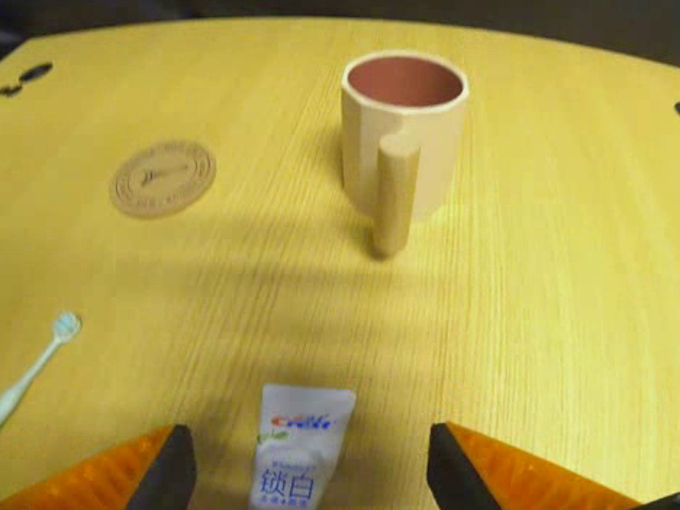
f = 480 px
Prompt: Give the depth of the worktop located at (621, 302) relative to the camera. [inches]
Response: ~10.6 in

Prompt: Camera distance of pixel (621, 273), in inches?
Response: ~11.2 in

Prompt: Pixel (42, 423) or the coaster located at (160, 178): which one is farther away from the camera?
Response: the coaster located at (160, 178)

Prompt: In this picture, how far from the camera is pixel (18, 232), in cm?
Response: ~32.1 cm

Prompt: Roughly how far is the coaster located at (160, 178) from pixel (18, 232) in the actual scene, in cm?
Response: ~13.6 cm

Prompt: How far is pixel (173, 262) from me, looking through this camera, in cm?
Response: ~30.0 cm

